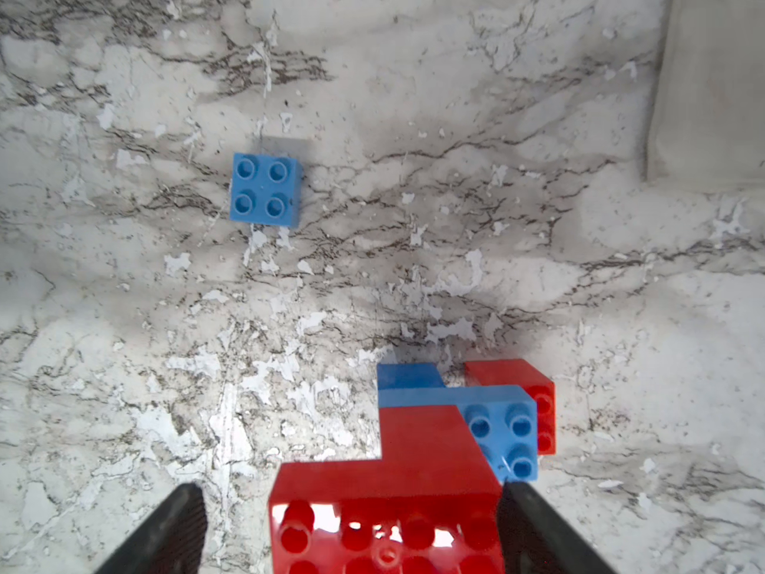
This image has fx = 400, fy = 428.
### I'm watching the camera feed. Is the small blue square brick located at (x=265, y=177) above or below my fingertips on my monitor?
In the image, the small blue square brick located at (x=265, y=177) is above the fingertips.

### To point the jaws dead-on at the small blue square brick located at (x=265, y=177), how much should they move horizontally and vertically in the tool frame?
Shift 4.0 cm left and 4.4 cm up.

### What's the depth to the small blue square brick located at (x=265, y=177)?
I'd estimate 19.8 cm.

